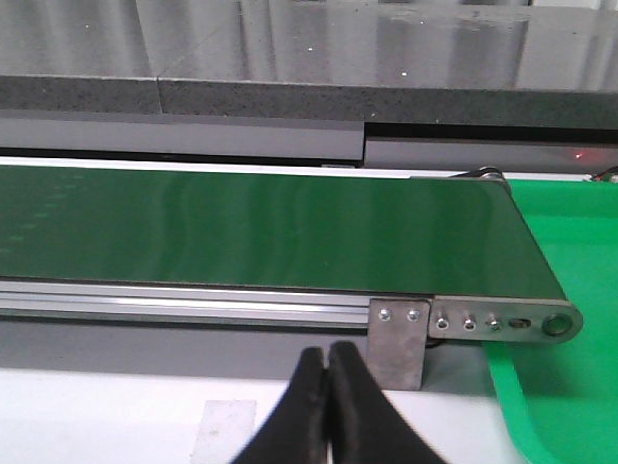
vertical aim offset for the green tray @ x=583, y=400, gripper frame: Down 12.8cm
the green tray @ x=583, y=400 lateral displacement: Right 15.0cm
